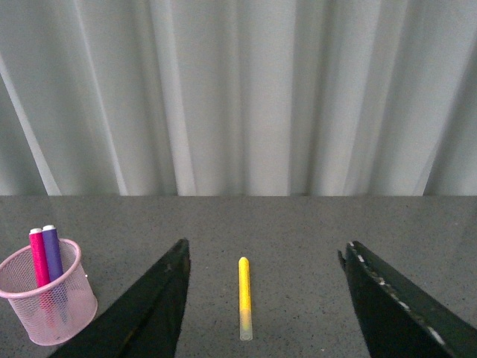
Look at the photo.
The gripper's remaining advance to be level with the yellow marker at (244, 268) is 242 millimetres.
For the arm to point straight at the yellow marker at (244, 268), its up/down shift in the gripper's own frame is 261 millimetres down.
